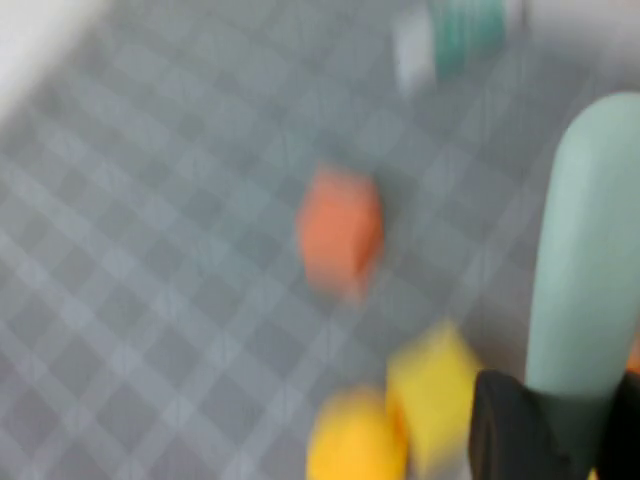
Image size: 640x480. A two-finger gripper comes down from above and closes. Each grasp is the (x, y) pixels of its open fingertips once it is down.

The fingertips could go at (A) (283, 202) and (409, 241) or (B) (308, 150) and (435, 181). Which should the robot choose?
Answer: A

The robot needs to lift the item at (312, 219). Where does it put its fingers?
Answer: [[294, 210], [395, 232]]

